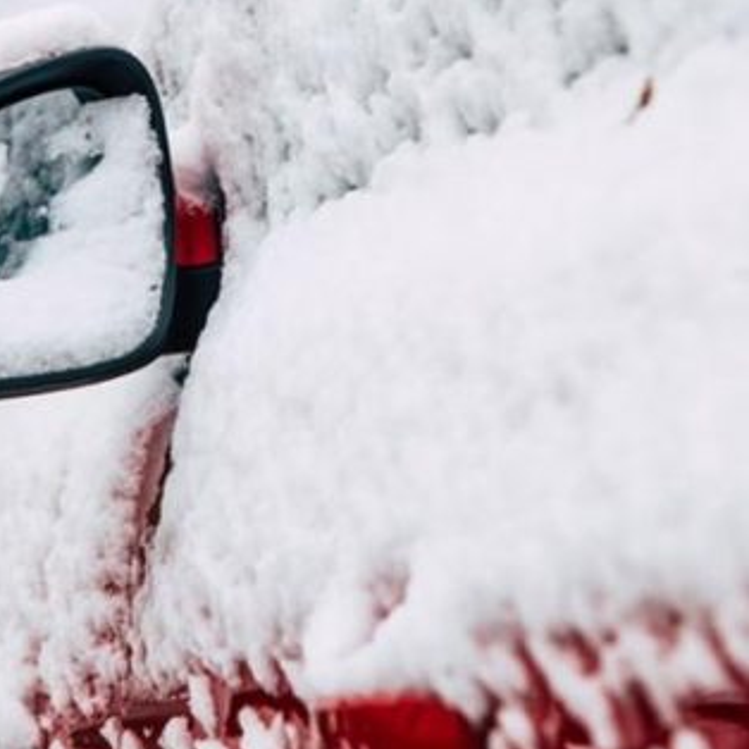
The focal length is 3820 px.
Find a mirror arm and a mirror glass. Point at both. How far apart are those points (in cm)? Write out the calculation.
Mirror arm: at (194, 270), depth: about 204.2 cm
Mirror glass: at (15, 246), depth: about 205.9 cm
Difference in the image plane: about 9.7 cm
Depth difference = 205.9 - 204.2 = 1.7 cm
Distance = sqrt(difference in the image plane^2 + depth difference^2) = sqrt(9.7^2 + 1.7^2) = 9.8 cm
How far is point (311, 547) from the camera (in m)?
1.814
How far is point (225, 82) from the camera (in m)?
2.063
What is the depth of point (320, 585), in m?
1.797
